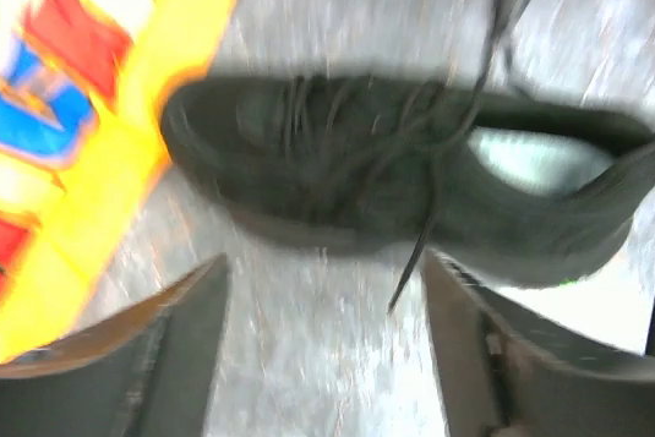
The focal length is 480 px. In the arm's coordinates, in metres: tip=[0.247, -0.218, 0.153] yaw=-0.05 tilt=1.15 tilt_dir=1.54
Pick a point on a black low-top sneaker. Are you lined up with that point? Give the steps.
Black low-top sneaker: pixel (355, 163)
Where the gripper would land, going straight down: (338, 302)
Offset right in the image ≈ 0.011 m
Offset up in the image ≈ 0.062 m
Image right, in the arm's axes = (cos(yaw), sin(yaw)) = (cos(-0.05), sin(-0.05)) = (0.999, -0.050)
Image up, in the arm's axes = (-sin(yaw), cos(yaw)) = (0.050, 0.999)
Move = offset right × image right + offset up × image up = 0.011 × (0.999, -0.050) + 0.062 × (0.050, 0.999) = (0.014, 0.061) m
New position = tip + move = (0.247, -0.218) + (0.014, 0.061) = (0.261, -0.157) m
Distance to move = √(0.014² + 0.061²) = 0.063 m
Lined up (within 0.02 m)? 0.063 ≥ 0.02, so no
